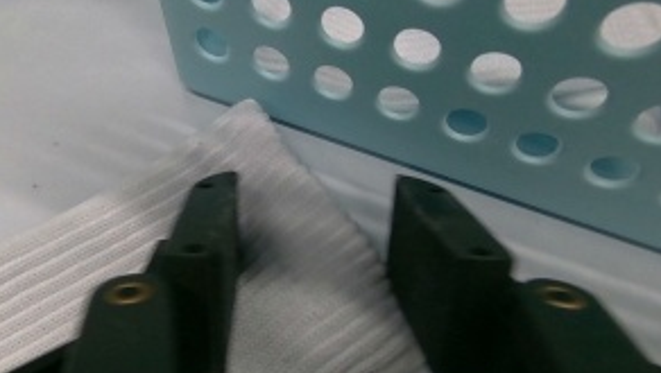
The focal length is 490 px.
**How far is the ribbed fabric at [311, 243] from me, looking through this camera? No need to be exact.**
Roughly 10 cm.

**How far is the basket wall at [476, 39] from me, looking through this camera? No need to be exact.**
Roughly 9 cm.

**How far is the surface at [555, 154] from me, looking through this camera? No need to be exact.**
Roughly 11 cm.

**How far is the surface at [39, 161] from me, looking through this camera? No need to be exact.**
Roughly 12 cm.

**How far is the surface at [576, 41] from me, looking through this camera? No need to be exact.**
Roughly 8 cm.

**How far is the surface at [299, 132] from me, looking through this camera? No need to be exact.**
Roughly 13 cm.

